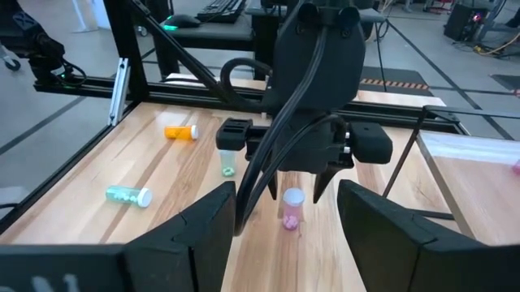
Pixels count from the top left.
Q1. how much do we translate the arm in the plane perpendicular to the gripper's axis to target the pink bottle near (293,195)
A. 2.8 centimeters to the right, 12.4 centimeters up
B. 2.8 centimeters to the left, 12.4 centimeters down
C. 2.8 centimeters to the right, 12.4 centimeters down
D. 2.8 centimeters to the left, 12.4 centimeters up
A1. C

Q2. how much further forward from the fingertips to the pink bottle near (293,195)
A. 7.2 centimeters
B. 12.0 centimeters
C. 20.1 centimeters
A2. C

